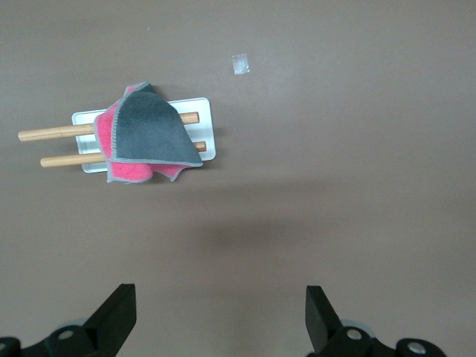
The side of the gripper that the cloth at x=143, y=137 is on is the left.
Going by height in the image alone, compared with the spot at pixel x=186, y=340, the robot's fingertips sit higher.
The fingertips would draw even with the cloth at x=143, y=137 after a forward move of 21 centimeters.
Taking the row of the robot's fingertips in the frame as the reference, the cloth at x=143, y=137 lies above it.
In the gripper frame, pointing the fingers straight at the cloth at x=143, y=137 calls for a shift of 11 centimeters left and 10 centimeters up.
